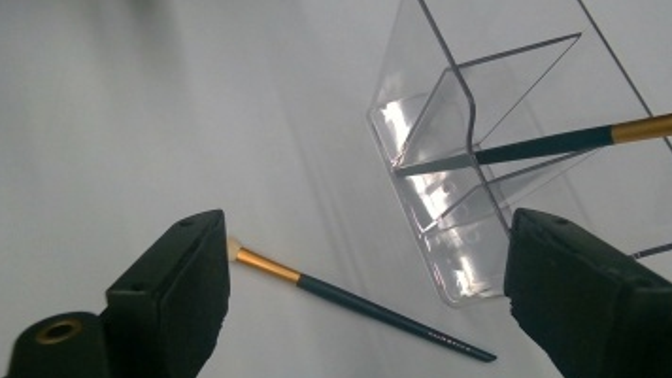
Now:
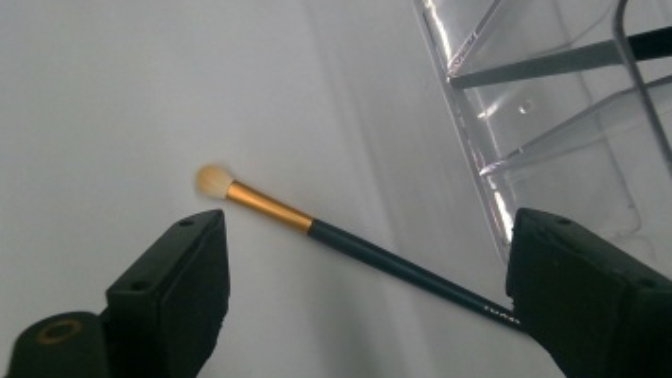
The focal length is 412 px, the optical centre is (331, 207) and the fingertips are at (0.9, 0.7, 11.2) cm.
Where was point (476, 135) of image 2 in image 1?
[415, 208]
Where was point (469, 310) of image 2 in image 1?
[418, 337]
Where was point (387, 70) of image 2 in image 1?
[349, 165]
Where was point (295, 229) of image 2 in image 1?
[287, 282]
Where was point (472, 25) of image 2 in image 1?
[406, 132]
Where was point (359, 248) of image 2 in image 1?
[336, 294]
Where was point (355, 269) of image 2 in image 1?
[334, 311]
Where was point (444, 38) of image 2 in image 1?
[388, 142]
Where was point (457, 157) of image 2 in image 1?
[403, 225]
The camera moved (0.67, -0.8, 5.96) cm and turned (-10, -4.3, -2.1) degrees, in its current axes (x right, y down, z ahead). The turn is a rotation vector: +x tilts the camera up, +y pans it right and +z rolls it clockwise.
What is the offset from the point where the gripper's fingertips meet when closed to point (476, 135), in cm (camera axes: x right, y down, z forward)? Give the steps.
Match in image 1: (415, 208)
Lens distortion: small
With the camera's turn undone = (415, 208) rotated by (10, 4.3, 2.1) degrees = (451, 138)
Parallax in x = 451 - 476 = -25 px
Pixels from centre = 451 - 331 = 120 px
Depth = (focal length * move right - pixels from centre * move ahead) / parallax = (412 * 0.67 - 120 * 5.96) / (-25) = (276.04 - 715.2) / (-25) = -439.16 / (-25) = 17.6 cm
Right of the camera = (x - centre x) * depth / focal length = (476 - 331) * 17.6 / 412 = 6.2 cm
Down from the camera = (y - centre y) * depth / focal length = (135 - 207) * 17.6 / 412 = -3.1 cm
From the fingertips = (right, down, depth) - fingertips = (6.2, -3.1, 17.6) - (0.9, 0.7, 11.2) = (5.3, -3.8, 6.4) cm
Between the fingers? no
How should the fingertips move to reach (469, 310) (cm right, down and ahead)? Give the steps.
Match in image 1: (418, 337)
Lens distortion: small
With the camera's turn undone = (418, 337) rotated by (10, 4.3, 2.1) degrees = (443, 266)
Parallax in y = 266 - 310 = -44 px
Pixels from centre = 266 - 207 = 59 px
Depth = (focal length * move down - pixels from centre * move ahead) / parallax = (412 * (-0.8) - 59 * 5.96) / (-44) = (-329.6 - 351.64) / (-44) = -681.24 / (-44) = 15.5 cm
Right of the camera = (x - centre x) * depth / focal length = (469 - 331) * 15.5 / 412 = 5.2 cm
Down from the camera = (y - centre y) * depth / focal length = (310 - 207) * 15.5 / 412 = 3.9 cm
From the fingertips = (right, down, depth) - fingertips = (5.2, 3.9, 15.5) - (0.9, 0.7, 11.2) = (4.3, 3.2, 4.3) cm
Between the fingers? no
